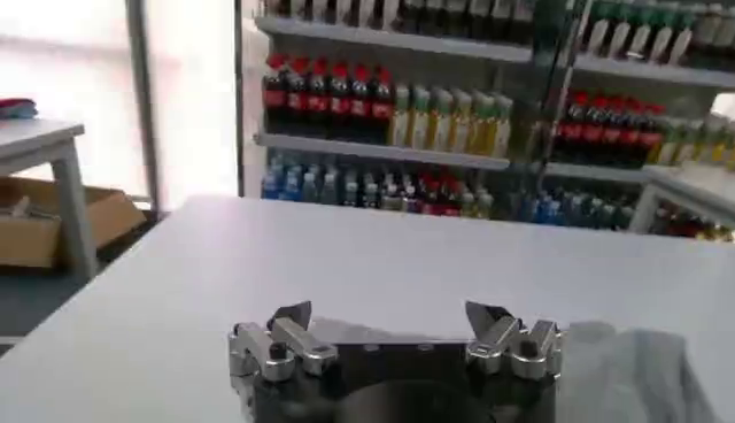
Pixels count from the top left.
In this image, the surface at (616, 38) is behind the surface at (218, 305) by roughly 90cm.
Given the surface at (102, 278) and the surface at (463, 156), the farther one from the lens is the surface at (463, 156).
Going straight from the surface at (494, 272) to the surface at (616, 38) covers 122cm.
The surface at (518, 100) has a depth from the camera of 131cm.
